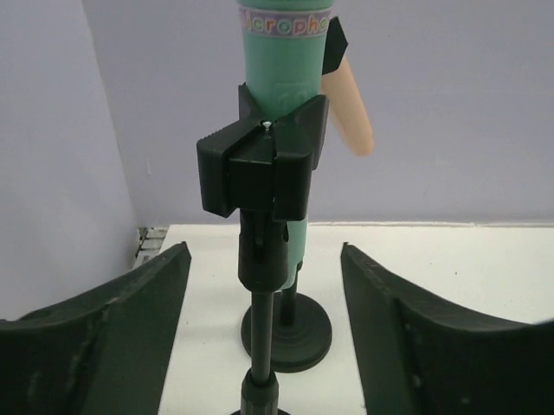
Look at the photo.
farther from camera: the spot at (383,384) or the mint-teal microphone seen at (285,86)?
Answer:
The mint-teal microphone seen at (285,86)
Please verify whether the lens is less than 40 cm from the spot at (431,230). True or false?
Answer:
False
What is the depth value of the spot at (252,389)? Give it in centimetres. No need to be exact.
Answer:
Approx. 20 cm
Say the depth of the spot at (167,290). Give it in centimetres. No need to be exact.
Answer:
Approx. 12 cm
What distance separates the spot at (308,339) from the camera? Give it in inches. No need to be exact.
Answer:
Approx. 15 in
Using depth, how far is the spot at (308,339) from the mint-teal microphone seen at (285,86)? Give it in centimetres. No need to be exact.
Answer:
Approx. 32 cm
